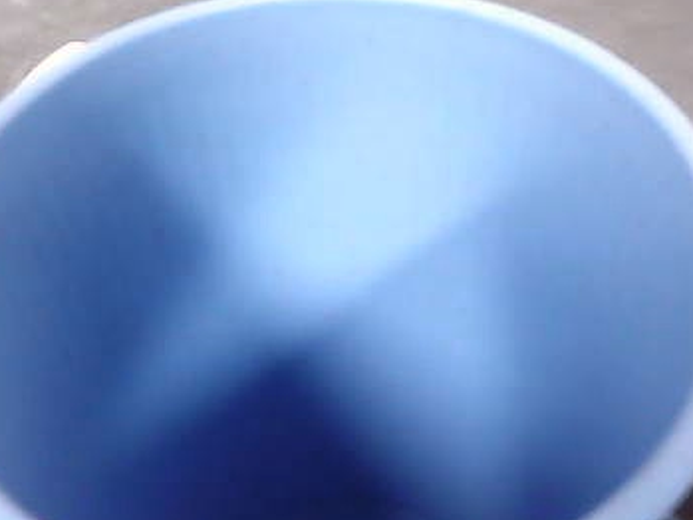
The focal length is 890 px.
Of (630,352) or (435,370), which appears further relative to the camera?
(435,370)

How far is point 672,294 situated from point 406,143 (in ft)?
0.142

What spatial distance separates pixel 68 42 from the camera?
0.398 metres

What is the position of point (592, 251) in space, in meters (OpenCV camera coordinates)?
(0.028, -0.001, 0.102)

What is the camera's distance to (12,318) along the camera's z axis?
94 mm

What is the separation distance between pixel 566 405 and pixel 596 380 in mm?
10

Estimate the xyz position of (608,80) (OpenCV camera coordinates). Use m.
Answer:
(0.027, -0.018, 0.093)

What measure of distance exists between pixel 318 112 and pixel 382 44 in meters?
0.013

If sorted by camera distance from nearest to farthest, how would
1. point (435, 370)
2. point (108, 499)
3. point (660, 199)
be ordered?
point (660, 199) → point (108, 499) → point (435, 370)

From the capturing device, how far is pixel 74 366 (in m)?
0.107

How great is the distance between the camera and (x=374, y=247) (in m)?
0.129

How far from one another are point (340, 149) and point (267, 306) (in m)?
0.029

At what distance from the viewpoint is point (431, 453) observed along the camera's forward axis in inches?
5.95

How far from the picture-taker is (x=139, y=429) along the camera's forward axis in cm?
12.5

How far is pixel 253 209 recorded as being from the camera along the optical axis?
12.4 centimetres

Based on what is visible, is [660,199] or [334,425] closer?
[660,199]

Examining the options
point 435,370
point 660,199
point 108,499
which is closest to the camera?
point 660,199

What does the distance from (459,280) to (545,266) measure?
0.056ft

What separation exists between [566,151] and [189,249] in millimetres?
52

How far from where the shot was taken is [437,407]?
5.68 inches

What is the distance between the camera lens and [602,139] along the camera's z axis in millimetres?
96

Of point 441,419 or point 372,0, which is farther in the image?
point 441,419

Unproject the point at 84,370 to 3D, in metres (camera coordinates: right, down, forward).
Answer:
(-0.032, 0.014, 0.109)
